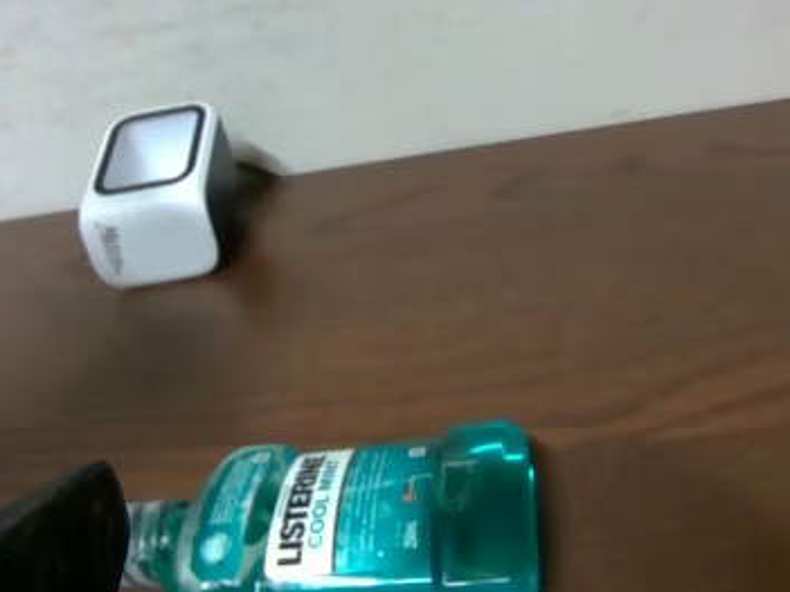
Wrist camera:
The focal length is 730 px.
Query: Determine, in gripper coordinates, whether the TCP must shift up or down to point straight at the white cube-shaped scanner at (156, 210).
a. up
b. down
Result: b
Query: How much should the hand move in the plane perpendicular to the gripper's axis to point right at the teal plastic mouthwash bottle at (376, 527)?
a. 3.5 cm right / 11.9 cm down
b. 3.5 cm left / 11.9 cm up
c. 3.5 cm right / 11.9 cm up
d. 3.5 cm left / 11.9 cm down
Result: d
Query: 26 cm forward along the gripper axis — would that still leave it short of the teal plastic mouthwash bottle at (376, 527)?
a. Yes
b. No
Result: b
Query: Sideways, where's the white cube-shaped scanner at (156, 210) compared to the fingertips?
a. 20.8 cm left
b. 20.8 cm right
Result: a
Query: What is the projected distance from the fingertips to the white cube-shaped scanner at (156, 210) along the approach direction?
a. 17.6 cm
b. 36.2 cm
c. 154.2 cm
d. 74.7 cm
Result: b
